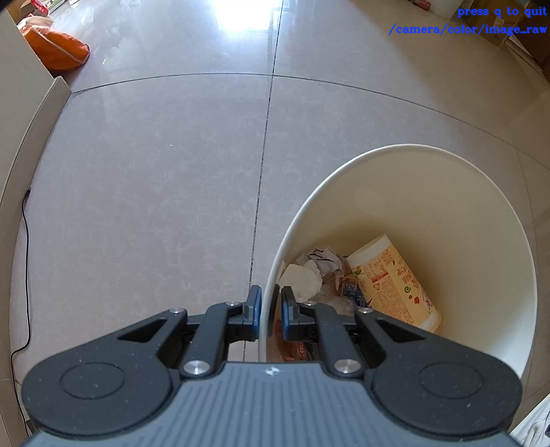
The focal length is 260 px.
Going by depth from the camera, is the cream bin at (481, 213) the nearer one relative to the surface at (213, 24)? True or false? true
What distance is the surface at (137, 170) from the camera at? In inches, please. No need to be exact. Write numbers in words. seventeen inches
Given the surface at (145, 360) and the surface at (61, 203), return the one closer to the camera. the surface at (145, 360)
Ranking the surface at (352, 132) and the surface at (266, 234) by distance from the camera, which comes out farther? the surface at (352, 132)
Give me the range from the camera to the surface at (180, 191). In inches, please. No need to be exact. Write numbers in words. sixteen inches
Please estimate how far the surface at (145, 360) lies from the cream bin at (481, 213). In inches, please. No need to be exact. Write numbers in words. nine inches
